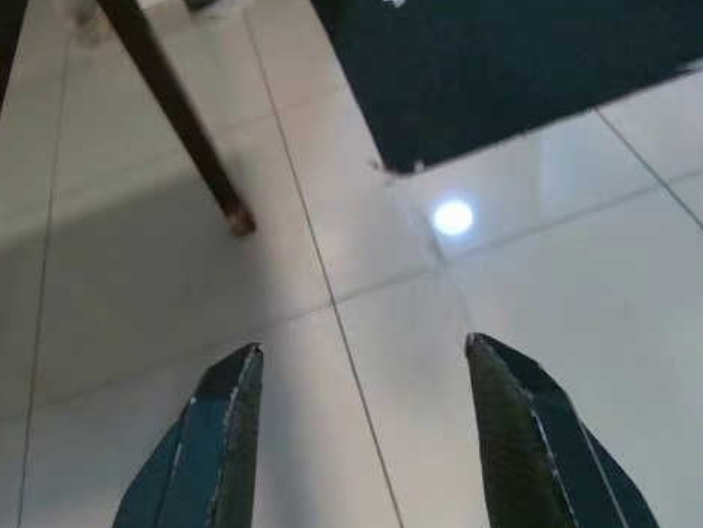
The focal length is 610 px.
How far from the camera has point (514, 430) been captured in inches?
3.44

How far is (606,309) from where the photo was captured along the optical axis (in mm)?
839

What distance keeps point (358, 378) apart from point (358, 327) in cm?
8.3

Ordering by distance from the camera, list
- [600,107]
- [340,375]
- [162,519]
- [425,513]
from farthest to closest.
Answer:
1. [600,107]
2. [340,375]
3. [425,513]
4. [162,519]

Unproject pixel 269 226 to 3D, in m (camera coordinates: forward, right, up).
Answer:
(1.082, -0.146, 0.066)

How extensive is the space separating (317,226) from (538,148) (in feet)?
1.274

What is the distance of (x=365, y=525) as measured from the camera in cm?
73.3

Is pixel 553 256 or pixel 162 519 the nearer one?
pixel 162 519

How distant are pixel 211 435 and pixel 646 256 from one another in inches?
35.52

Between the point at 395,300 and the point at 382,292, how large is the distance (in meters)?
0.026

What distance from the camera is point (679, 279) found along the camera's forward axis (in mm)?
842

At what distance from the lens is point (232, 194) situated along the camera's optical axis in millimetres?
1018

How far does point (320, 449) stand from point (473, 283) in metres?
0.324

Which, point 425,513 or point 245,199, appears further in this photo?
point 245,199

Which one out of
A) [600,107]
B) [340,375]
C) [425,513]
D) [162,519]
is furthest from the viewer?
[600,107]

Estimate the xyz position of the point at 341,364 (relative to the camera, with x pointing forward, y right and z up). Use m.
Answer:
(0.877, -0.015, -0.145)

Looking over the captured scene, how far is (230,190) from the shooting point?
1010 mm

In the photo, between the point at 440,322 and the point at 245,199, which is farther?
the point at 245,199

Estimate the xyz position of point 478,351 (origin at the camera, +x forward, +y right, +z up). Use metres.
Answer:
(0.112, 0.023, -0.016)

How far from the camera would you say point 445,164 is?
3.503 ft

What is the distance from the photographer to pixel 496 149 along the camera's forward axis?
1.061 metres

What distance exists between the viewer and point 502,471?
9.1cm

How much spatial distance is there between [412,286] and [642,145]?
428 millimetres
